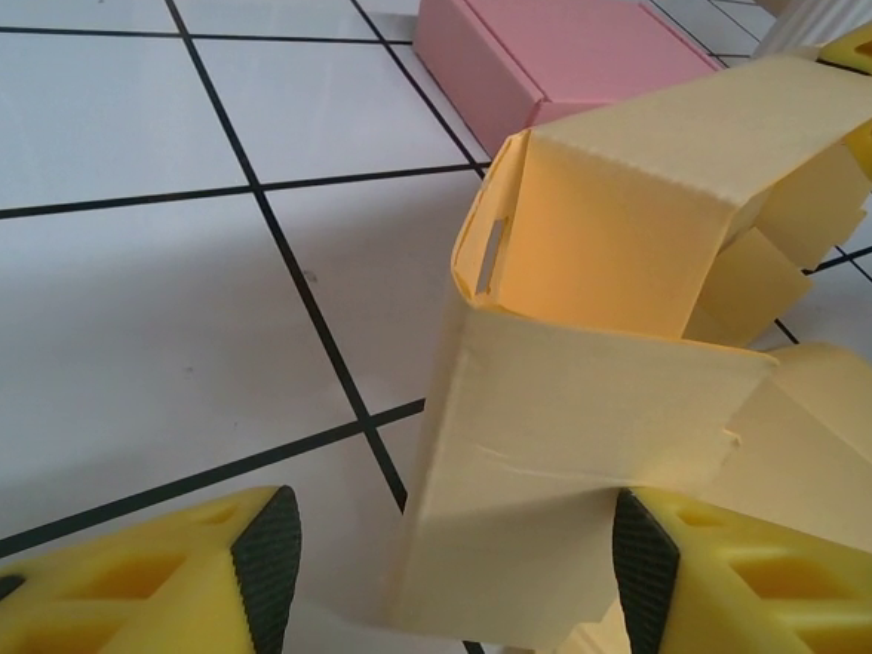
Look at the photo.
Q: In this wrist-cam shot, is the pink box at x=521, y=57 on the left or the right side of the fingers?
A: right
Q: Distance from the jaw tips to the pink box at x=521, y=57 along the approach axis (inches)?
A: 8.2
Q: To line the hand up with the paper box at x=631, y=230, how far left or right, and how far up or down (inches)? Count left and down as positive.
A: (-1.1, -1.6)
Q: Along the tool's pointing axis, how far past the tip is the paper box at x=631, y=230 (inches)?
A: 0.7
